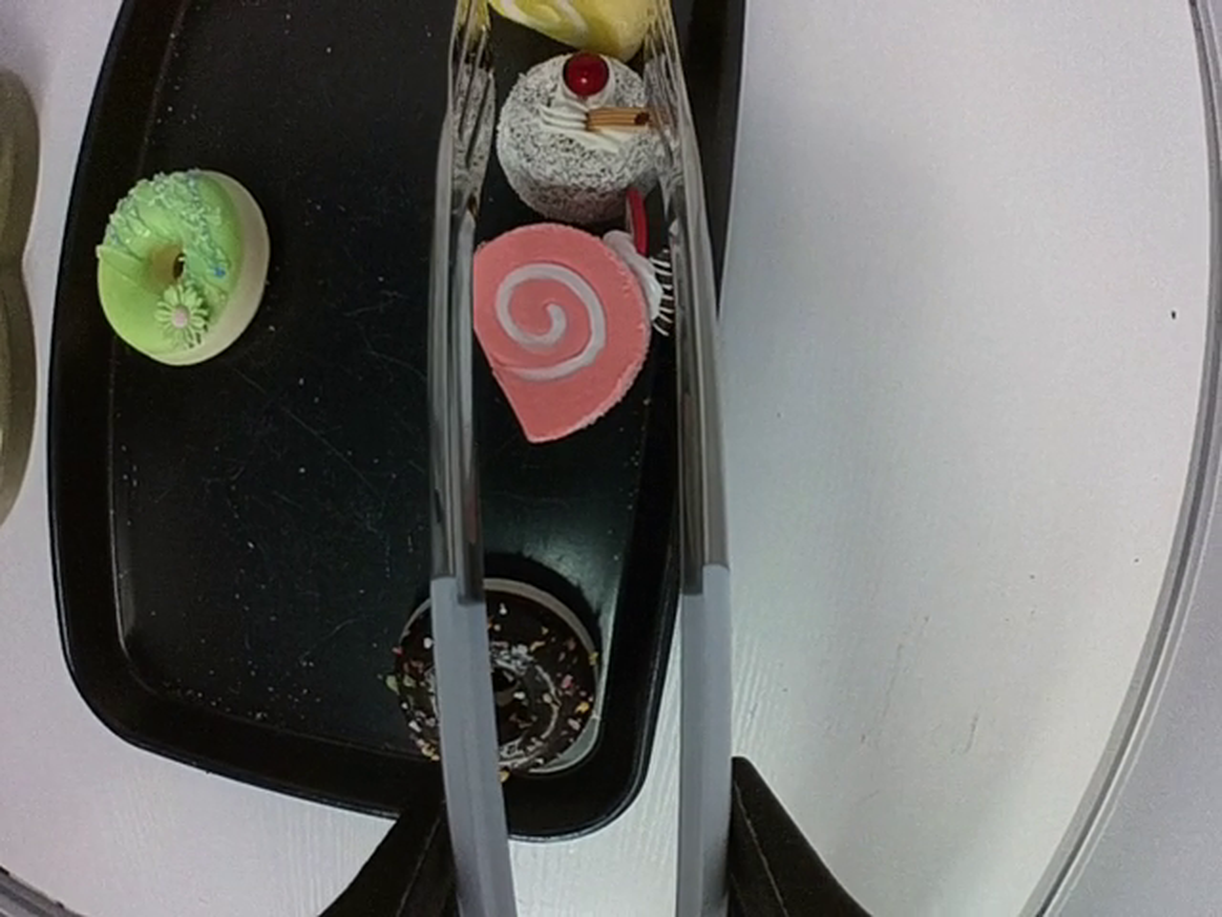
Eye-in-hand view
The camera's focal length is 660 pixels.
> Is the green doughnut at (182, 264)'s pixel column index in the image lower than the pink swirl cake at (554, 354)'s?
yes
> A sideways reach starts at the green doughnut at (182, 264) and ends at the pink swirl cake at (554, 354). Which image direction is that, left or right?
right
